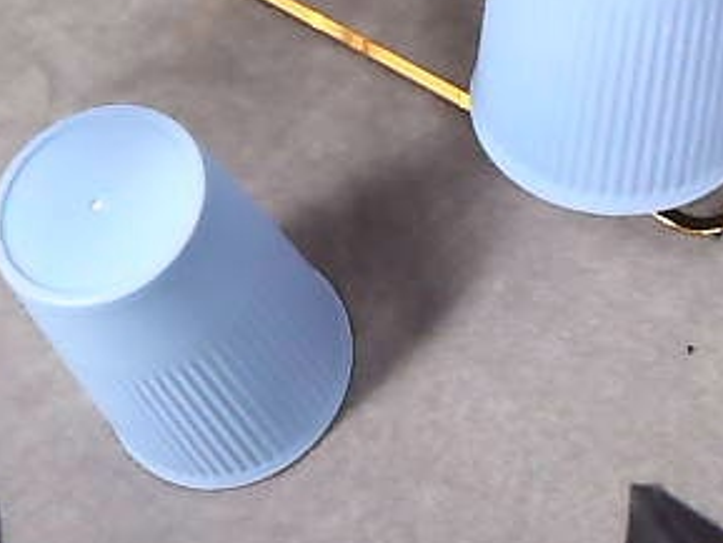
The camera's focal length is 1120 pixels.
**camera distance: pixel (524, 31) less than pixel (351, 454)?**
Yes.

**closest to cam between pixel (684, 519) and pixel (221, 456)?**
Of pixel (684, 519) and pixel (221, 456), nearest the camera position is pixel (684, 519).

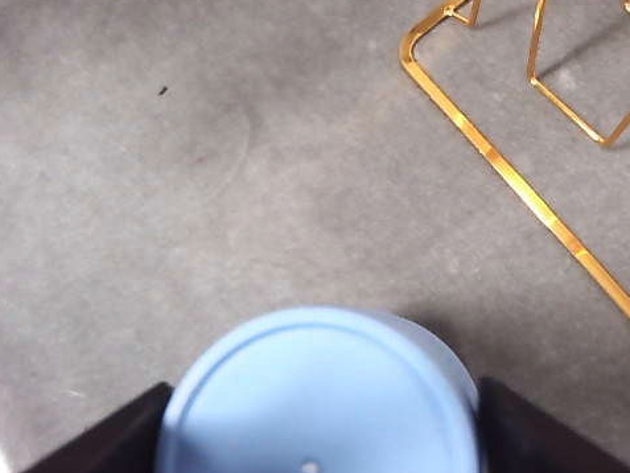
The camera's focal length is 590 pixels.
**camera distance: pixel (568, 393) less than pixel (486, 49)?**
Yes.

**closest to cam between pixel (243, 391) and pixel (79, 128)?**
Of pixel (243, 391) and pixel (79, 128), nearest the camera position is pixel (243, 391).

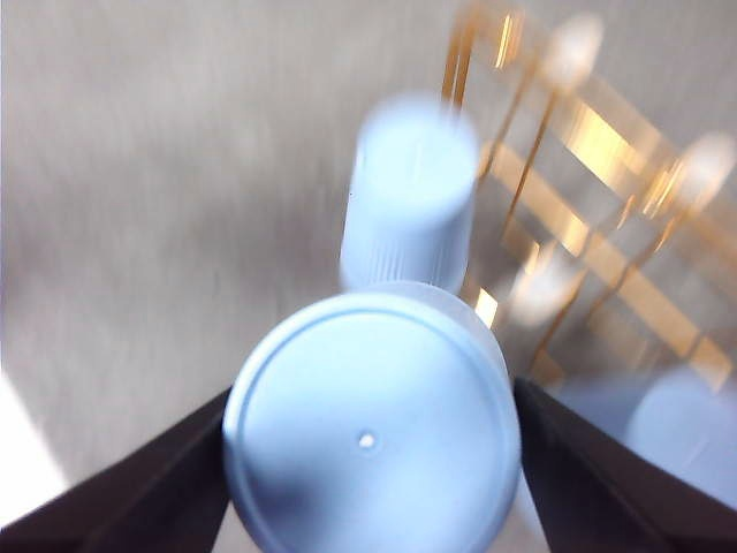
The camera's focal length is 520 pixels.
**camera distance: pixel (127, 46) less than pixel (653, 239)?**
No.

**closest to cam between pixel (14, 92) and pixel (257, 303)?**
Of pixel (14, 92) and pixel (257, 303), nearest the camera position is pixel (257, 303).

